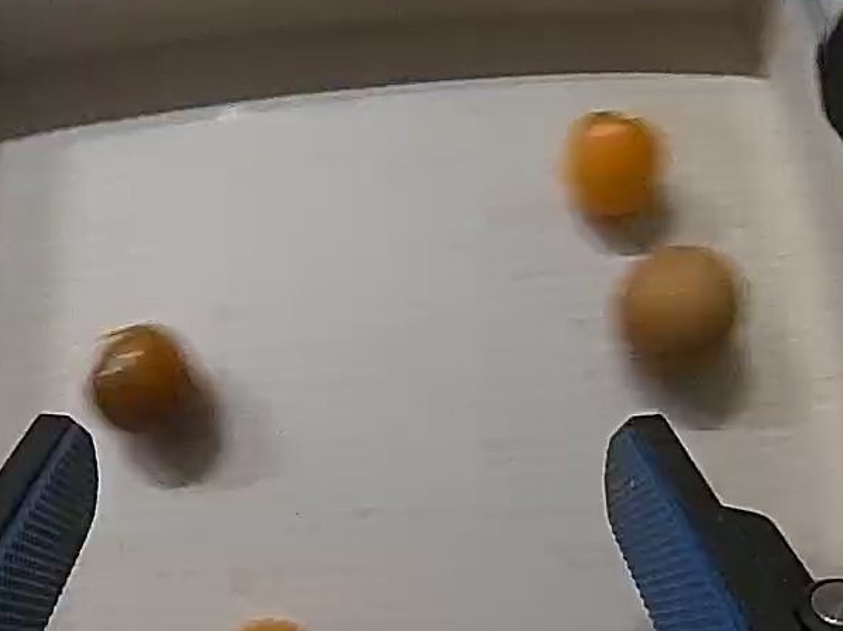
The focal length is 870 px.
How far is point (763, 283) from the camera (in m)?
0.178
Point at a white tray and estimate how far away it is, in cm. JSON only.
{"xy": [274, 148], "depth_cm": 19.5}
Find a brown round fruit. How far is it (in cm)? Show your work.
Location: (141, 378)
Opposite edges: (90, 394), (187, 362)
Size in the image = sqrt((187 - 90)^2 + (394 - 362)^2) = 102 px
Real size ≈ 2.0 cm
Distance = focal length * real size / size in the image = 870 * 2.0 / 102 = 17.1 cm
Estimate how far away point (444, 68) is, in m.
0.201
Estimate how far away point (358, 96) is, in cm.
19.9
